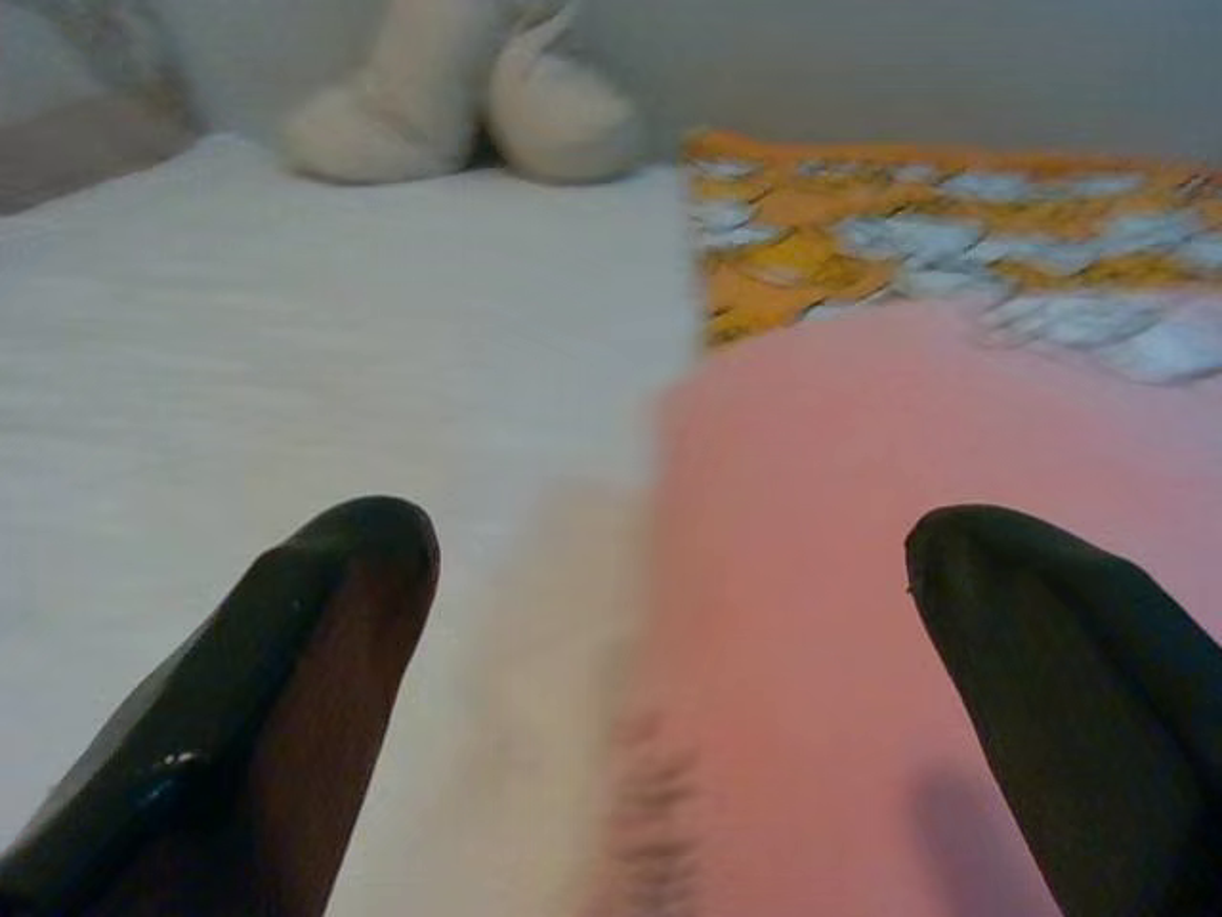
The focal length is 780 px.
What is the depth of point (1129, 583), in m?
0.07
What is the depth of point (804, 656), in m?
0.17
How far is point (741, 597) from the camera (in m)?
0.20
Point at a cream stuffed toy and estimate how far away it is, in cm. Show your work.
Position in the image: (455, 65)
Endpoints: (321, 91), (621, 91)
Span in the image = 621 - 321 = 300 px
Physical span ≈ 38.9 cm
Depth = focal length · physical span / span in the image = 780 · 38.9 / 300 = 101.1 cm
